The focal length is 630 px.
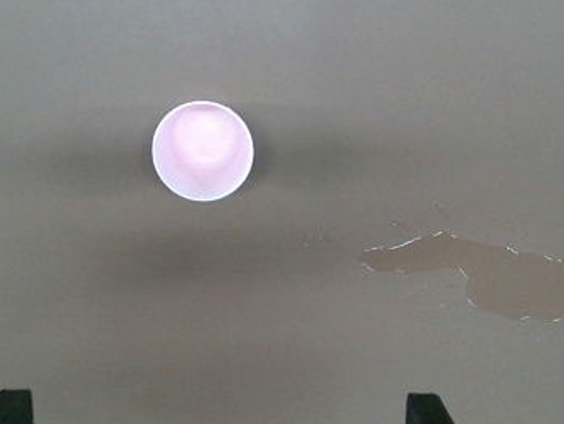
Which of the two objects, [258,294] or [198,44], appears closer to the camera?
[198,44]

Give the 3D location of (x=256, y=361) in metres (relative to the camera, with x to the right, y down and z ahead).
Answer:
(-0.025, 0.142, 0.617)

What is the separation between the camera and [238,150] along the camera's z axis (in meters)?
0.54

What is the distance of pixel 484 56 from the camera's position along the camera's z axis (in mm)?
554

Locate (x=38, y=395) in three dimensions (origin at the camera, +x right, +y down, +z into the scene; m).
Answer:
(-0.232, 0.174, 0.606)

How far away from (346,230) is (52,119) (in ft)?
0.92

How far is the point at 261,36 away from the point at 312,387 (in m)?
0.34

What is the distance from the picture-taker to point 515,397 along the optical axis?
2.154 feet

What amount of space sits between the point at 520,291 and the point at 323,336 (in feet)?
0.64

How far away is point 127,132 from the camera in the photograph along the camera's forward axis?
0.54m

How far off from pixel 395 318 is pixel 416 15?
283 millimetres

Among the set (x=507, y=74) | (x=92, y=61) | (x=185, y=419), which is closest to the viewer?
(x=92, y=61)

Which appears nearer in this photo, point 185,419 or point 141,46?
point 141,46

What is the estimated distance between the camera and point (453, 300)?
61.9 centimetres

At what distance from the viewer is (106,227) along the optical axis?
1.856 ft

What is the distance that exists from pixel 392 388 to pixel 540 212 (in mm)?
223

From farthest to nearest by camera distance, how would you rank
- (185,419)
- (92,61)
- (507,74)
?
(185,419)
(507,74)
(92,61)

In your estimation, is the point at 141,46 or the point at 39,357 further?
the point at 39,357

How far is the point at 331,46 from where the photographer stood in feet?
1.77

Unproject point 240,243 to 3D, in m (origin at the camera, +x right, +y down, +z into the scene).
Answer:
(-0.038, 0.028, 0.582)

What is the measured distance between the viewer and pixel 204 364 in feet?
2.01

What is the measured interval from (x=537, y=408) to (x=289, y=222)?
1.071 feet

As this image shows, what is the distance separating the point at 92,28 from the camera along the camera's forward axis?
51.5 cm
